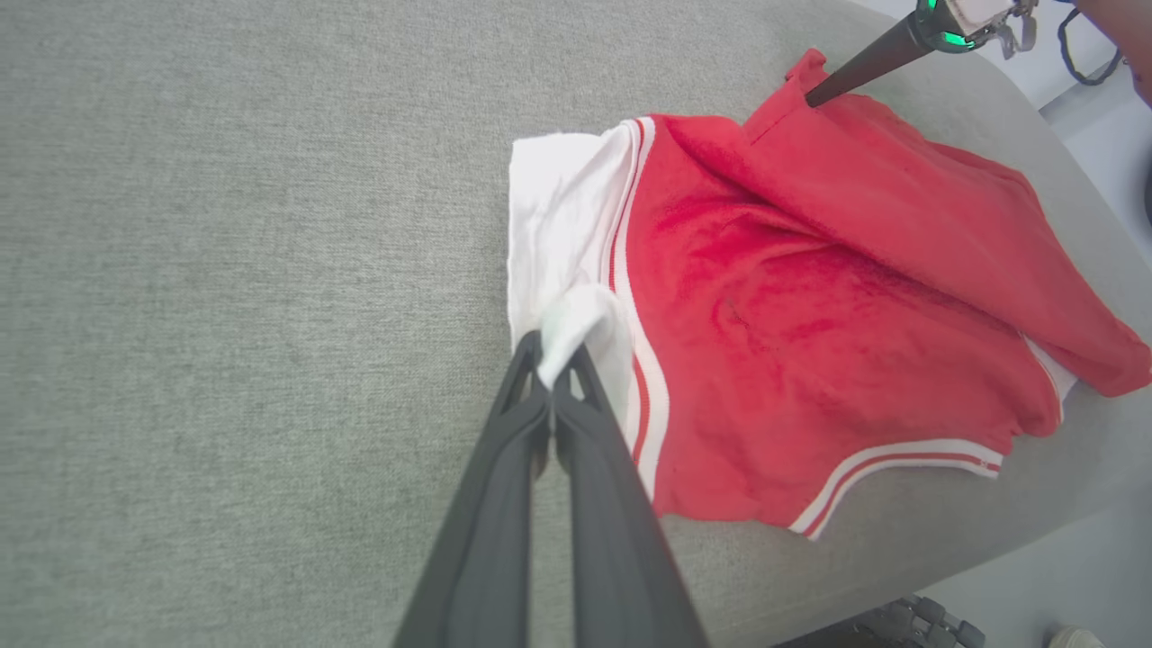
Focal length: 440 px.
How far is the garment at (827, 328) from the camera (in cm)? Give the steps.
True size ≈ 20.6 cm
Endpoints: (754, 114), (875, 470)
Size in pixels = √((875 - 754)² + (470 - 114)²) = 376 px
Distance = focal length · true size / size in pixels = 440 · 20.6 / 376 = 24.1 cm
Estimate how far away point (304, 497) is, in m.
0.14
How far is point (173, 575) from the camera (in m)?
0.12
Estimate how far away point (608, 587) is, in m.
0.05
